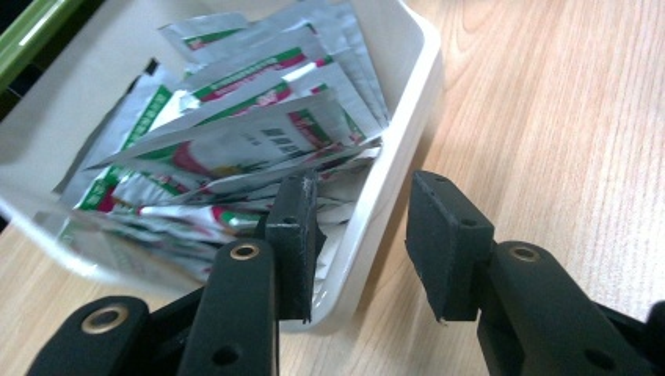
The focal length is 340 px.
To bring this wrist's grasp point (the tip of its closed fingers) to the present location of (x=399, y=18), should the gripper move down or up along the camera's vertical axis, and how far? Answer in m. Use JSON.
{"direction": "up", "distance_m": 0.080}

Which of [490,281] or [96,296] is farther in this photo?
[96,296]

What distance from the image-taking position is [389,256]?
161 mm

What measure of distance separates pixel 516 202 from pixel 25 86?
0.224 m

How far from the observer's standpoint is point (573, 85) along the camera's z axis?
159 mm

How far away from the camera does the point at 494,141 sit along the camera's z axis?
16.4 centimetres

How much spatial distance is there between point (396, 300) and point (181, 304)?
0.105m

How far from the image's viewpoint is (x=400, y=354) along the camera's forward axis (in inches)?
5.44

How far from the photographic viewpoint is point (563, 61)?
0.167m

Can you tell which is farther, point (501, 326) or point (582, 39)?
point (582, 39)

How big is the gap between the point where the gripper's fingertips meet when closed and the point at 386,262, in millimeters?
56

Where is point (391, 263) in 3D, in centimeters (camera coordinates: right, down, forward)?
(2.7, 3.5, 15.9)

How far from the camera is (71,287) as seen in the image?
0.279 meters

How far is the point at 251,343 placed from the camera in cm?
5.0

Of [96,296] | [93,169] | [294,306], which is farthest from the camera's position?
[96,296]

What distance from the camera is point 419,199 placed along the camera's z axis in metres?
0.094

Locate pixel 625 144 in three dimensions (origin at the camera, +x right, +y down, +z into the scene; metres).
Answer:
(0.118, -0.018, 0.137)

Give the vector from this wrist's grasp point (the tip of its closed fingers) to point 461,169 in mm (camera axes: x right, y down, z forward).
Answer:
(53, -16, 51)

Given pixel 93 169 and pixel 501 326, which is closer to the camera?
pixel 501 326

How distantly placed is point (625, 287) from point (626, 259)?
0.033 feet

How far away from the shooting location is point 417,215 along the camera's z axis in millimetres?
95

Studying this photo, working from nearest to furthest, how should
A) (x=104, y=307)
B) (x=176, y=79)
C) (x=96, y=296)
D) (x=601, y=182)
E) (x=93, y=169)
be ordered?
1. (x=104, y=307)
2. (x=601, y=182)
3. (x=93, y=169)
4. (x=176, y=79)
5. (x=96, y=296)

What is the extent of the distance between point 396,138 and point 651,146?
10.9cm

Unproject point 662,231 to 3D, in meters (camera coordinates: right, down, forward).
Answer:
(0.116, 0.015, 0.118)

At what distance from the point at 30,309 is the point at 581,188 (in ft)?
1.336

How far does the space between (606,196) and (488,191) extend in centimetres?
4.2

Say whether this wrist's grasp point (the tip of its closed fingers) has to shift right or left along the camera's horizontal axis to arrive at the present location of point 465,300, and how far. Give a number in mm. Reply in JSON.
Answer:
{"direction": "right", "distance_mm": 20}
